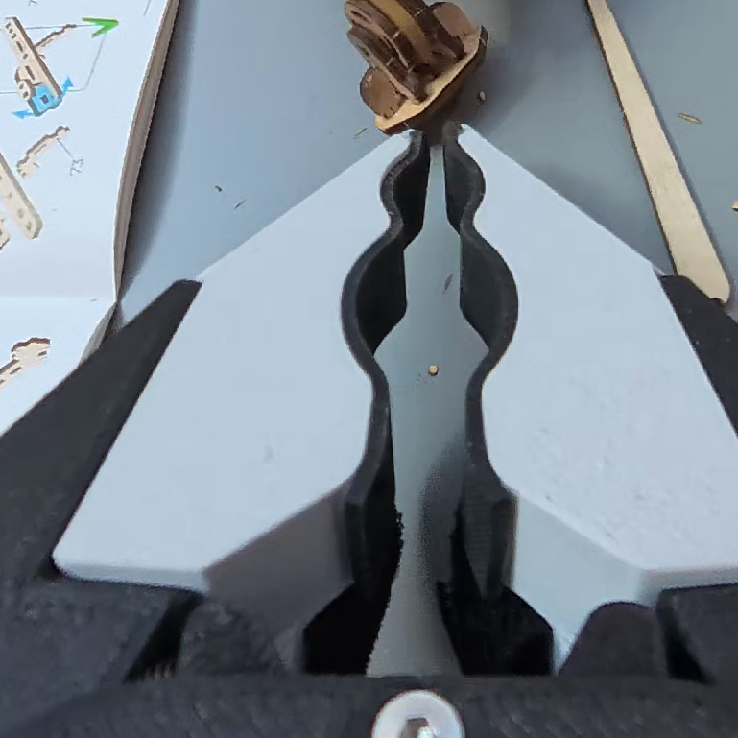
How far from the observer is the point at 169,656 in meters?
0.068

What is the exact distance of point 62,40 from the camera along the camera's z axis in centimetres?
18.8

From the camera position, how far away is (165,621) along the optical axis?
0.069 metres

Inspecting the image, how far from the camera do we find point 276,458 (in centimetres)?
7.8

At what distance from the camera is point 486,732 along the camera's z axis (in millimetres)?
56
